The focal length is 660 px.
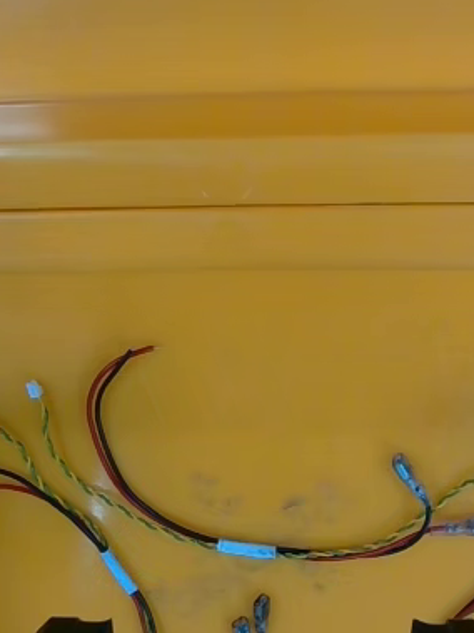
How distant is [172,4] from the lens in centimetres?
19.0

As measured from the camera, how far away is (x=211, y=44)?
7.61 inches

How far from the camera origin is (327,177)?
14.3 centimetres

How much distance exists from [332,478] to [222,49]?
15.4cm

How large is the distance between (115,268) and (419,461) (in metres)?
0.144

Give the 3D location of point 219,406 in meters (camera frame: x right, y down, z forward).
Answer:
(-0.006, 0.033, 0.239)

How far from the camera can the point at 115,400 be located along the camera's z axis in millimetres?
242

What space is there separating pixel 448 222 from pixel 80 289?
0.428 feet

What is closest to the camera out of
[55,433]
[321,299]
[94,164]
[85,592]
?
[94,164]

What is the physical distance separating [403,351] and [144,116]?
0.114 m

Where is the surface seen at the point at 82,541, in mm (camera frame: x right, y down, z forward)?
(-62, 91, 269)

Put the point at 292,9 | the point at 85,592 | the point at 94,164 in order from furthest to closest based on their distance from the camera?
the point at 85,592 > the point at 292,9 > the point at 94,164

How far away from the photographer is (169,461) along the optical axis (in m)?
0.250

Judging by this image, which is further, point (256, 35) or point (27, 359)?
point (27, 359)

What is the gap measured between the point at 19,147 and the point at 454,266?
0.101m

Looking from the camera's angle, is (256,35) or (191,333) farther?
(191,333)

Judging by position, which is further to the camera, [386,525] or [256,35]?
[386,525]

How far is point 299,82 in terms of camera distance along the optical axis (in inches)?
7.68

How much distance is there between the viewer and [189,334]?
0.229m

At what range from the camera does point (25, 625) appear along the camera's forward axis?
0.954ft

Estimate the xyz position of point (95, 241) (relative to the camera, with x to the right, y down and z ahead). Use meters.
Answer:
(-0.032, -0.017, 0.153)

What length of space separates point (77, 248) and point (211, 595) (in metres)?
0.180

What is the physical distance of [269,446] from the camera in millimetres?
244
